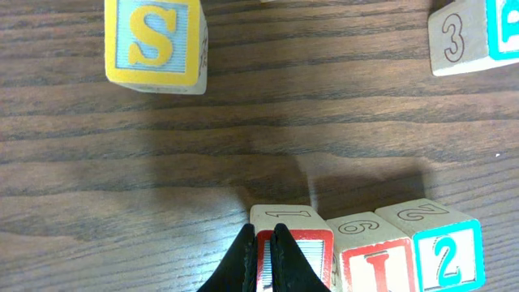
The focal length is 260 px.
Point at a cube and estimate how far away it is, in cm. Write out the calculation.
Location: (374, 258)
Edge pixels: (334, 256), (412, 250)
Span in the image = sqrt((412 - 334)**2 + (256 - 250)**2) = 78 px
Physical span ~ 3.1 cm
Depth = focal length * physical span / span in the image = 260 * 3.1 / 78 = 10.3 cm
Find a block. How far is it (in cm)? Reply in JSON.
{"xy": [156, 28], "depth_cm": 8.5}
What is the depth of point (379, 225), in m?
0.114
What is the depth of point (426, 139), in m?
0.131
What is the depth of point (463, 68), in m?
0.117
